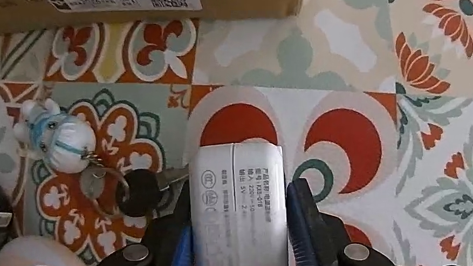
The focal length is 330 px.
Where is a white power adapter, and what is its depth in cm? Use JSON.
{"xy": [234, 181], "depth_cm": 9.3}
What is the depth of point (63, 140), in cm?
12.5
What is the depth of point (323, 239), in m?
0.08
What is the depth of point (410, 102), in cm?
13.4
